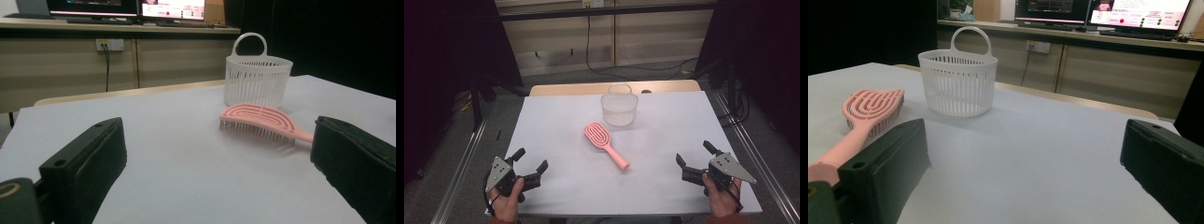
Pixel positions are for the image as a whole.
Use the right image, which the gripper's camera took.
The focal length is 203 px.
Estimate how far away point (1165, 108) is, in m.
1.350
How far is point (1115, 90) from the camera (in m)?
1.416
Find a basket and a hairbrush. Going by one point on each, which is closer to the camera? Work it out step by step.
Basket: pixel (958, 81), depth ~ 31.6 cm
Hairbrush: pixel (864, 116), depth ~ 27.9 cm
Compare the depths: 27.9 < 31.6
Closer: hairbrush
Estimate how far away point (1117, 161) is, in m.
0.267
